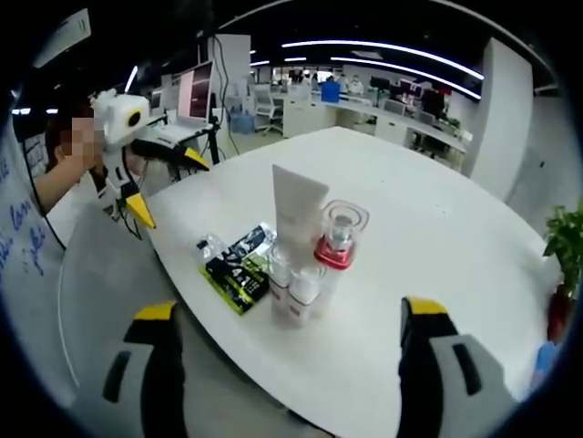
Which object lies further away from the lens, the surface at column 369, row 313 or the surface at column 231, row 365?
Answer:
The surface at column 369, row 313.
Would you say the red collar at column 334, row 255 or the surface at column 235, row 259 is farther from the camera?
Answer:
The surface at column 235, row 259.
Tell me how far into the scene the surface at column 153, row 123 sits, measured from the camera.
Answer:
About 98.7 centimetres.
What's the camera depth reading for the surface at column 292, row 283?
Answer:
About 17.4 centimetres.
